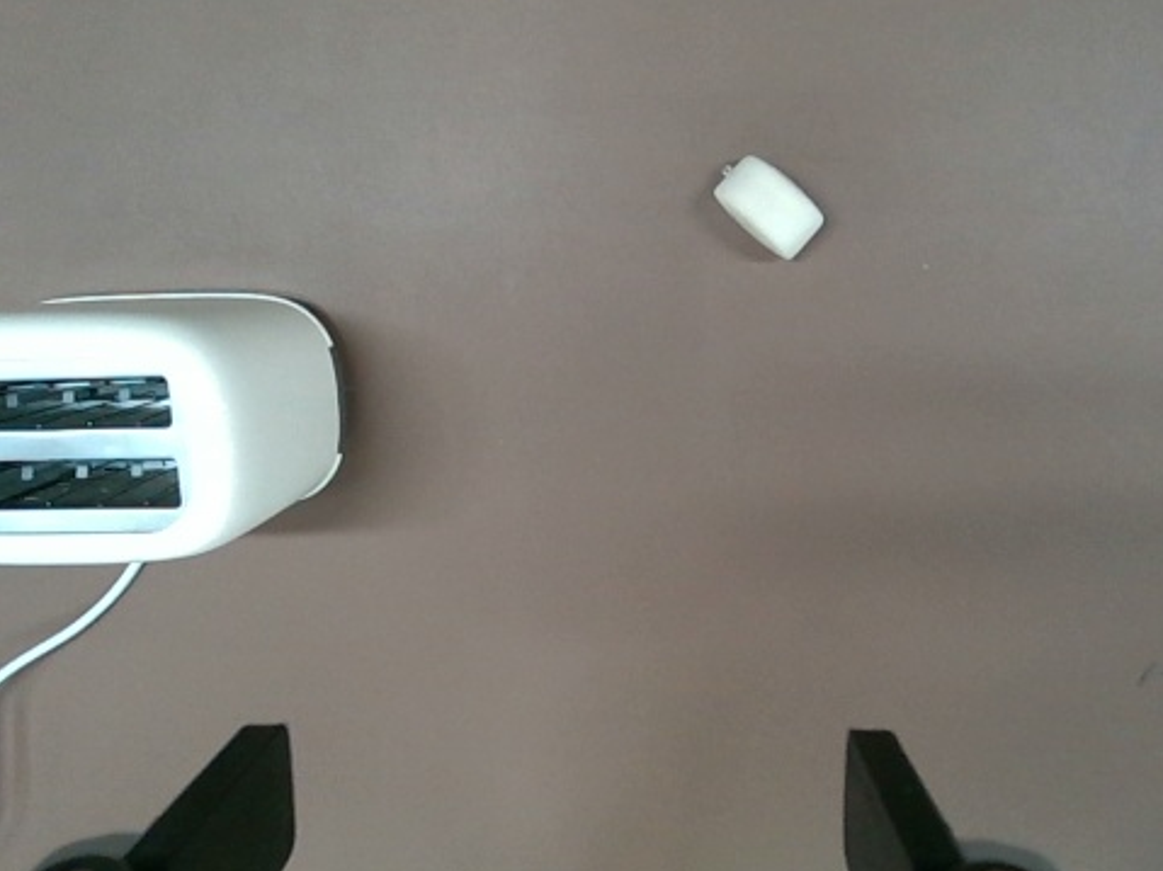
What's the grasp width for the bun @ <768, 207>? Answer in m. I'd estimate 0.040 m.
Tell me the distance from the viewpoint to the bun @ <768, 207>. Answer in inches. Roughly 22.0 in.
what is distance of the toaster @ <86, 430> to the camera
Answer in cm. About 47.5 cm from the camera.
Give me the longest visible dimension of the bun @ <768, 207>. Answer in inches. About 2.7 in, I think.
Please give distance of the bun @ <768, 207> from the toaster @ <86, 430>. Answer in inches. I get 15.4 in.
